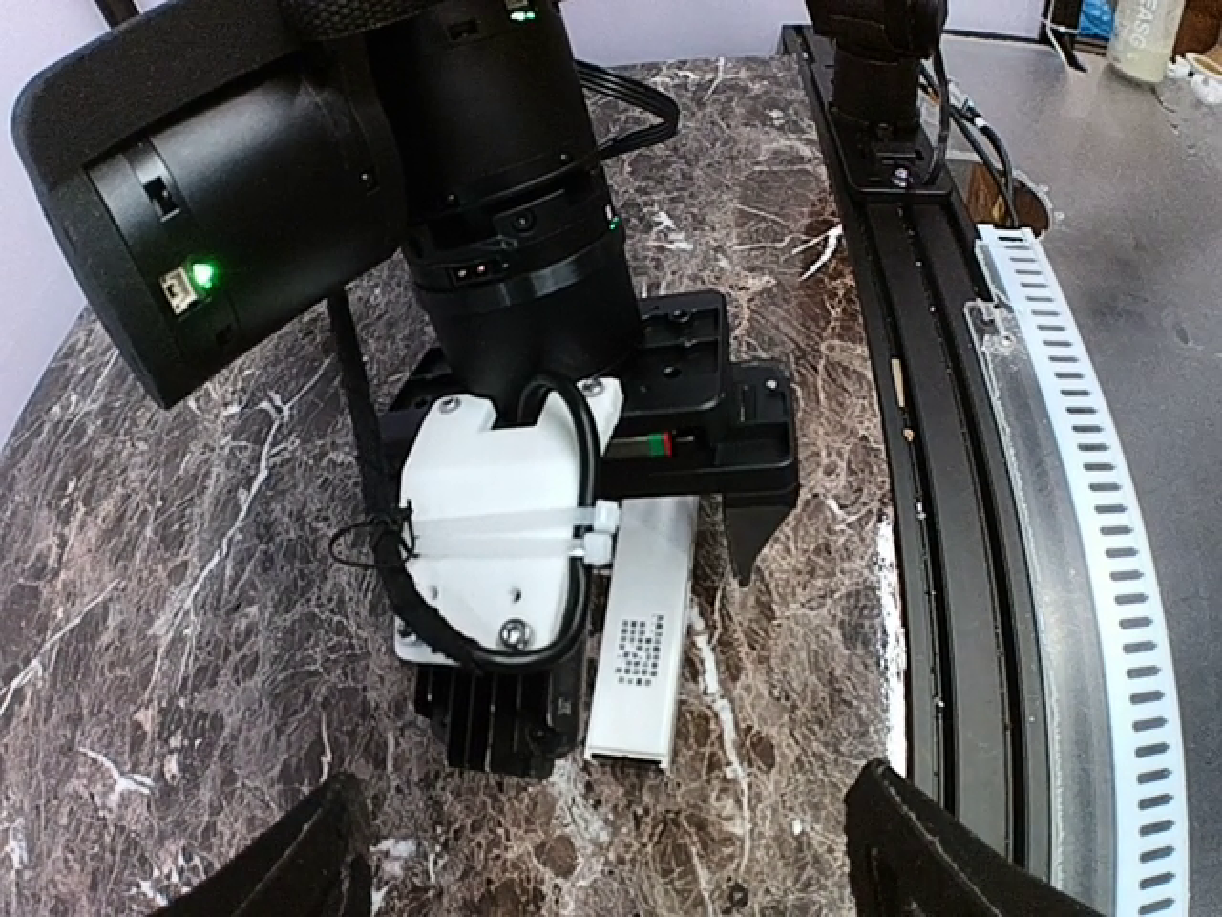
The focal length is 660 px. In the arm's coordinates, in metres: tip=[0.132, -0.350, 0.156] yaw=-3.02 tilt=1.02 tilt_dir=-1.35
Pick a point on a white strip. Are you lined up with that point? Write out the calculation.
White strip: at (1142, 705)
Where the gripper would land if lowered vertically: (676, 829)
Error right in the picture ≈ 0.195 m
Error up in the picture ≈ 0.013 m
Picture right, in the arm's axes = (cos(yaw), sin(yaw)) = (cos(-3.02), sin(-3.02)) = (-0.993, -0.121)
Picture up, in the arm's axes = (-sin(yaw), cos(yaw)) = (0.121, -0.993)
Move = error right × picture right + error up × picture up = 0.195 × (-0.993, -0.121) + 0.013 × (0.121, -0.993) = (-0.192, -0.037) m
Target = tip + move = (0.132, -0.350) + (-0.192, -0.037) = (-0.060, -0.387) m
Distance to move = √((-0.192)² + (-0.037)²) = 0.196 m
Lined up (within 0.02 m)? 0.196 ≥ 0.02, so no
